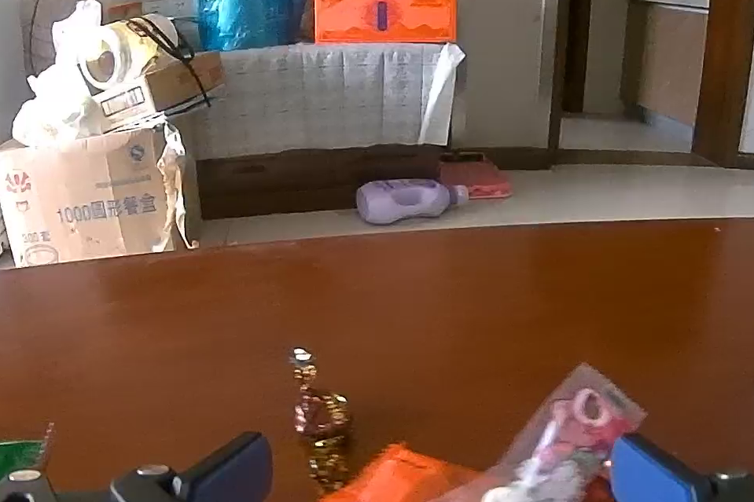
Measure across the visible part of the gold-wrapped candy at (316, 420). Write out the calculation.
True size: about 2.5 cm
Edge pixels: (294, 422), (350, 419)
Size in the image = sqrt((350 - 294)^2 + (422 - 419)^2) = 56 px
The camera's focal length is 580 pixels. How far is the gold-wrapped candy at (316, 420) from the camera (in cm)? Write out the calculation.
Depth = focal length * true size / size in the image = 580 * 2.5 / 56 = 25.9 cm
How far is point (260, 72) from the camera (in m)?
1.56
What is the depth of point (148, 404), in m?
0.27
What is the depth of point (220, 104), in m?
1.58
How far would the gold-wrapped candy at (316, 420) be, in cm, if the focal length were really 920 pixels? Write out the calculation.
Depth = focal length * true size / size in the image = 920 * 2.5 / 56 = 41.1 cm
